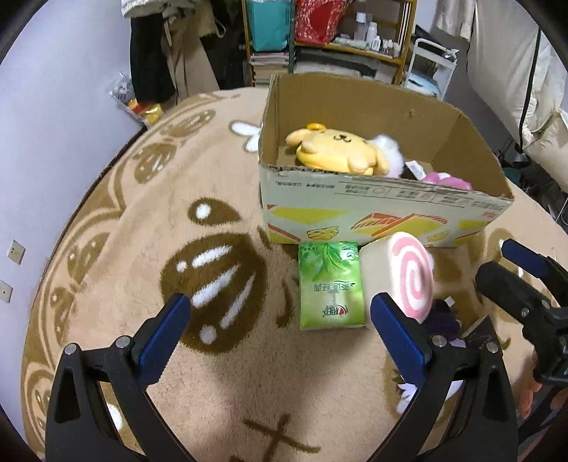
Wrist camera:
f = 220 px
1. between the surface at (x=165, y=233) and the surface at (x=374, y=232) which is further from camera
The surface at (x=165, y=233)
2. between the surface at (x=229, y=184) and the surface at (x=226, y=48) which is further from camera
The surface at (x=226, y=48)
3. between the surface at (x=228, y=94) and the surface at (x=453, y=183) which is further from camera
The surface at (x=228, y=94)
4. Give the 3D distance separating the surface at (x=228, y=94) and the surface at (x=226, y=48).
Roughly 26.9 in
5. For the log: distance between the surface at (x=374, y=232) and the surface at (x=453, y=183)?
Roughly 4.6 in
